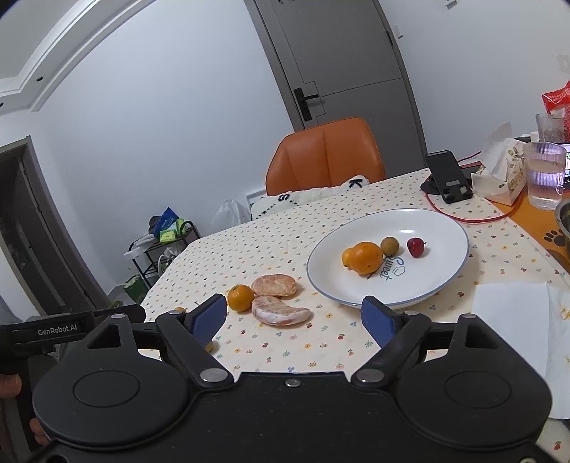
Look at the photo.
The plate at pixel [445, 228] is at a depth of 31.2cm.
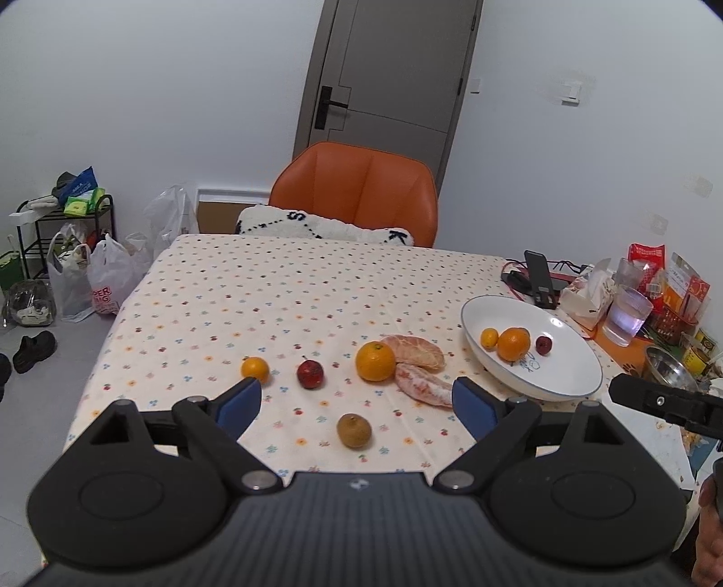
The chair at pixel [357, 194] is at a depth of 95.0cm.
